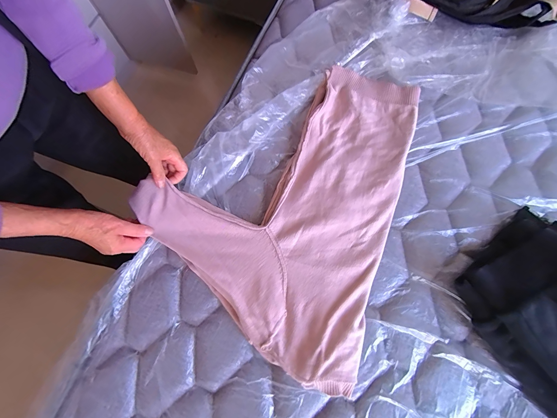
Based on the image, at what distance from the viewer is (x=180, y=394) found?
411 millimetres

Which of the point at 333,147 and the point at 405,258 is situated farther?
the point at 333,147

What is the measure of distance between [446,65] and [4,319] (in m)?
1.699

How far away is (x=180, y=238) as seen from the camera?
1.503 feet

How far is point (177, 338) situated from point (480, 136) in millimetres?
693

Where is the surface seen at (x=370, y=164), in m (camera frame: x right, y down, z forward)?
(0.178, -0.085, 0.505)

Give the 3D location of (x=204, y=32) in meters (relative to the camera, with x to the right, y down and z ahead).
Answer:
(-0.405, -0.963, 1.424)

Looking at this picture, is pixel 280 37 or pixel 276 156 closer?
pixel 276 156

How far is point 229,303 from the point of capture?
0.433m

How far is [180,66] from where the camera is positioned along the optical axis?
120.2 cm

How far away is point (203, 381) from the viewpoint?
417 mm

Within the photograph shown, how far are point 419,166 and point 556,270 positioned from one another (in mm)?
262

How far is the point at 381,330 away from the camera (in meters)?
0.427

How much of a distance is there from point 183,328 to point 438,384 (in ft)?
1.363

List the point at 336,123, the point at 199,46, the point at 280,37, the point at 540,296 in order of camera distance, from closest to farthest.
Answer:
the point at 540,296, the point at 336,123, the point at 280,37, the point at 199,46

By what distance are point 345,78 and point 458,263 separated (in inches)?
16.87

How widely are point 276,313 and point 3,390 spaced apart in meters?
1.196

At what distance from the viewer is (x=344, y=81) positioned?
0.563m

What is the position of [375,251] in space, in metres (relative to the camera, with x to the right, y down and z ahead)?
(0.170, 0.074, 0.455)

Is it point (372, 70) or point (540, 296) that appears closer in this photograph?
point (540, 296)

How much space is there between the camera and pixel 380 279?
45.6 cm

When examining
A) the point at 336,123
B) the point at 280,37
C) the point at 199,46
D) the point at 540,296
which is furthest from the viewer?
the point at 199,46

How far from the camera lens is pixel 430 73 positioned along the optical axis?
0.559m
